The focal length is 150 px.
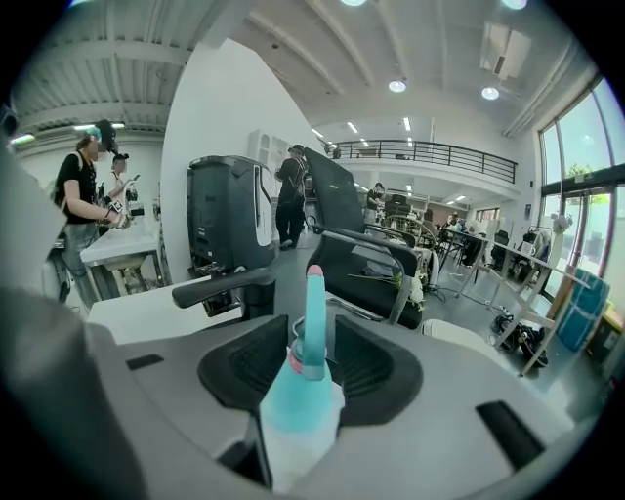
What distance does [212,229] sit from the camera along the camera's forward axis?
41.41 inches

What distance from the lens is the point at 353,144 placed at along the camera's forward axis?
5.363 meters

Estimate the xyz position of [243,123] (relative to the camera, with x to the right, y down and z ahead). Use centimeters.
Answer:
(-102.7, -184.5, 169.6)

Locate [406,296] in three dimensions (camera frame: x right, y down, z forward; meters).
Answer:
(0.286, 0.150, 0.393)

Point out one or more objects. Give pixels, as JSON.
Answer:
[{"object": "spray bottle", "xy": [295, 405]}]

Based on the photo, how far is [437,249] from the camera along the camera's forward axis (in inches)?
112.74

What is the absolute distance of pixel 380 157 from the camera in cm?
466.3

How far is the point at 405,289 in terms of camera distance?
1.279ft

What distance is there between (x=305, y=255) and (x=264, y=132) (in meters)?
2.149

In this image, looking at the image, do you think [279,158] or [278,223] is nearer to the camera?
[278,223]

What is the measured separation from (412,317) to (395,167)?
5.467m

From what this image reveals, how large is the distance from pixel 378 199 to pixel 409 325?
4.000 meters

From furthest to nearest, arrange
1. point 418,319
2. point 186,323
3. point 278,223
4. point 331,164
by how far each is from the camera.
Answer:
point 278,223 → point 331,164 → point 418,319 → point 186,323

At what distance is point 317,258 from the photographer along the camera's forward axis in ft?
2.022

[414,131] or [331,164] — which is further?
[414,131]

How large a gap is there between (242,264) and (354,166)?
5.529 metres

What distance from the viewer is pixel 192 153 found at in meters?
1.104

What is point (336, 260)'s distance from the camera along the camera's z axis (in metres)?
0.785
